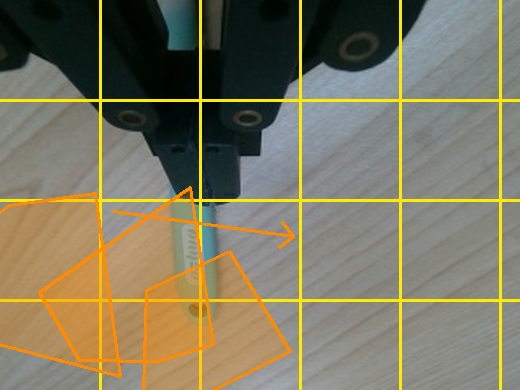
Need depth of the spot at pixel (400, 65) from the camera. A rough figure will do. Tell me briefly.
4 inches or so.

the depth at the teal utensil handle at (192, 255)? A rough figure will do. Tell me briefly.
Approximately 4 inches.

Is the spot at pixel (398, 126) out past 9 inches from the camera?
no

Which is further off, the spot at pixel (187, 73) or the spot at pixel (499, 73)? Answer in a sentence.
My answer is the spot at pixel (499, 73).

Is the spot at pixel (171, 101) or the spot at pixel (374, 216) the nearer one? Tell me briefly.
The spot at pixel (171, 101).

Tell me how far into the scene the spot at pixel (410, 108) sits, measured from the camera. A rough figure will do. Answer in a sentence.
That's 4 inches.

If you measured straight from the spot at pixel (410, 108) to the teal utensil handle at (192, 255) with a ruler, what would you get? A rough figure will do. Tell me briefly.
Roughly 3 inches in a straight line.

